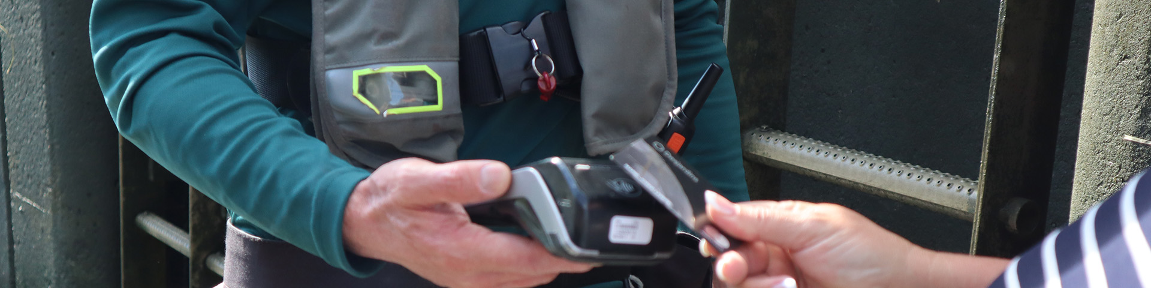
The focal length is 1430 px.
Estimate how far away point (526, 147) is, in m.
1.103
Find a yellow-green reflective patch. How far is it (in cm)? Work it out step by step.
Pixel: (398, 89)
Edges: (352, 86), (442, 91)
Apparent size = √((442 - 352)² + (91 - 86)²) = 90 px
True size ≈ 6.3 cm
Distance = focal length × true size / apparent size = 1430 × 6.3 / 90 = 100.1 cm
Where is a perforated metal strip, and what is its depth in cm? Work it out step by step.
Pixel: (863, 171)
Edges: (744, 138), (976, 203)
Apparent size = √((976 - 744)² + (203 - 138)²) = 241 px
True size ≈ 21.3 cm
Distance = focal length × true size / apparent size = 1430 × 21.3 / 241 = 126.4 cm
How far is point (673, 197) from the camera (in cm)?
83.4
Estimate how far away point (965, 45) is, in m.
1.482
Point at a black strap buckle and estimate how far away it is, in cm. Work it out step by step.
Pixel: (514, 59)
Edges: (460, 72), (575, 45)
Apparent size = √((575 - 460)² + (72 - 45)²) = 118 px
True size ≈ 8.8 cm
Distance = focal length × true size / apparent size = 1430 × 8.8 / 118 = 106.6 cm
